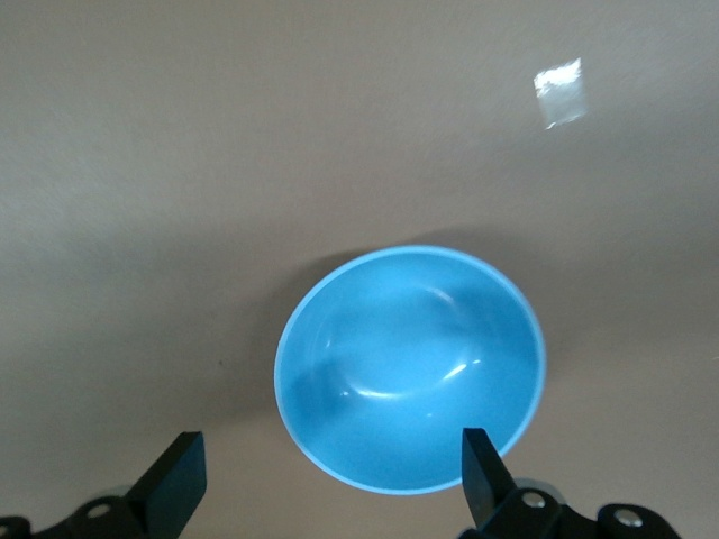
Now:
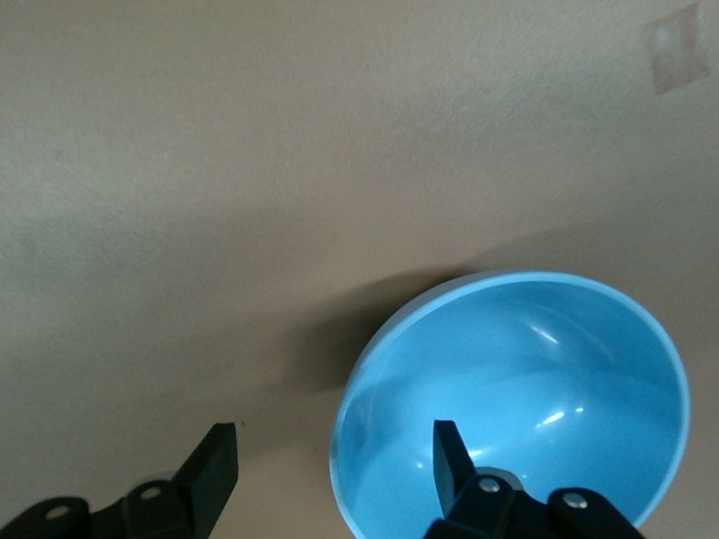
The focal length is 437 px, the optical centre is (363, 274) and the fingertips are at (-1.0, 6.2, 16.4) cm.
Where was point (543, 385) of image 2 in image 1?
[450, 343]
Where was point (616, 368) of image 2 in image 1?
[498, 328]
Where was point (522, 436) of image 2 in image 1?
[435, 382]
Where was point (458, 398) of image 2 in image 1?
[385, 350]
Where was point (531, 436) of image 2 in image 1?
[441, 382]
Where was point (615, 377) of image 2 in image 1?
[498, 335]
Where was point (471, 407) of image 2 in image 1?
[395, 358]
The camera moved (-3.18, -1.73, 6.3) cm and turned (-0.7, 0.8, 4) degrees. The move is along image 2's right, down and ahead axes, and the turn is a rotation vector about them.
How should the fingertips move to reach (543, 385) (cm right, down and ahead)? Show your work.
Match in image 1: (450, 343)
Lens distortion: small
With the camera's turn undone = (450, 343) rotated by (0.7, -0.8, -4) degrees = (448, 331)
Shift in x = 448 - 543 = -95 px
Pixels from centre = 448 - 363 = 85 px
Depth = (focal length * move right - pixels from centre * move ahead) / shift = (437 * (-3.18) - 85 * 6.3) / (-95) = (-1389.66 - 535.5) / (-95) = -1925.16 / (-95) = 20.3 cm
Right of the camera = (x - centre x) * depth / focal length = (543 - 363) * 20.3 / 437 = 8.4 cm
Down from the camera = (y - centre y) * depth / focal length = (385 - 274) * 20.3 / 437 = 5.2 cm
From the fingertips = (right, down, depth) - fingertips = (8.4, 5.2, 20.3) - (-1.0, 6.2, 16.4) = (9.4, -1.0, 3.9) cm
Between the fingers? no
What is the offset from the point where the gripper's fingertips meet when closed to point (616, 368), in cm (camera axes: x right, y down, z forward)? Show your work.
Match in image 1: (498, 328)
Lens distortion: small
With the camera's turn undone = (498, 328) rotated by (0.7, -0.8, -4) degrees = (494, 313)
Shift in x = 494 - 616 = -122 px
Pixels from centre = 494 - 363 = 131 px
Depth = (focal length * move right - pixels from centre * move ahead) / shift = (437 * (-3.18) - 131 * 6.3) / (-122) = (-1389.66 - 825.3) / (-122) = -2214.96 / (-122) = 18.2 cm
Right of the camera ≈ 10.7 cm
Down from the camera ≈ 4.0 cm
From the fingertips = (right, down, depth) - fingertips = (10.7, 4.0, 18.2) - (-1.0, 6.2, 16.4) = (11.7, -2.2, 1.8) cm
Between the fingers? no
